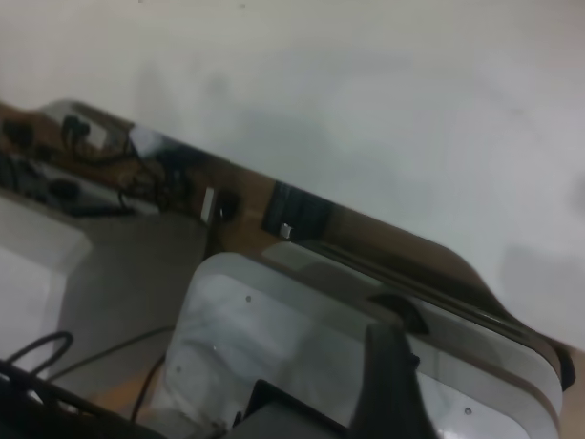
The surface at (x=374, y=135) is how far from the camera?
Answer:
36.7 cm
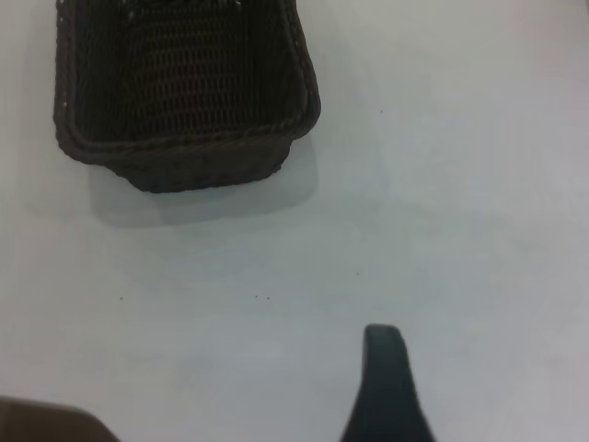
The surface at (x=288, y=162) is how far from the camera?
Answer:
53.4 cm
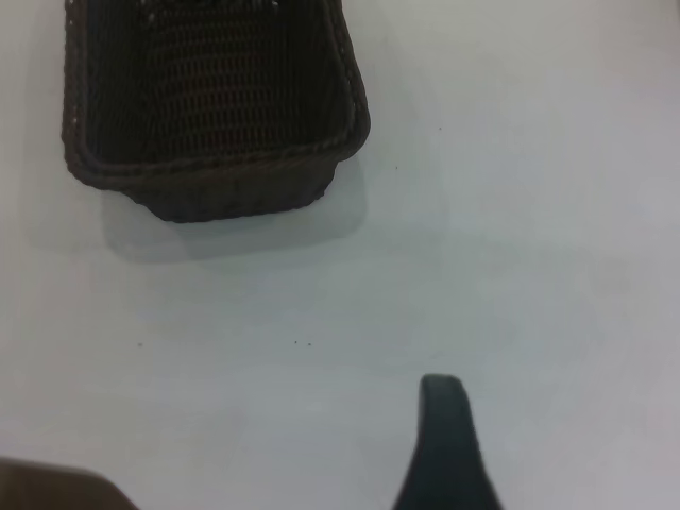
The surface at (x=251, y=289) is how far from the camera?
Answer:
48.4 cm
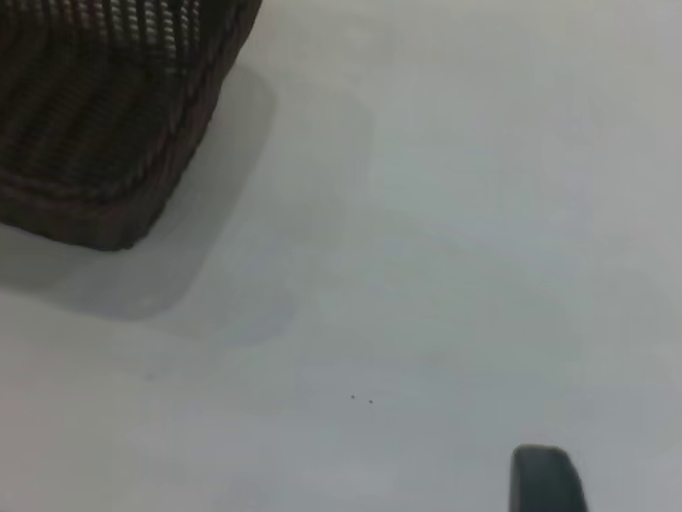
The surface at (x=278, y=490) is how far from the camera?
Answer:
43.6 cm
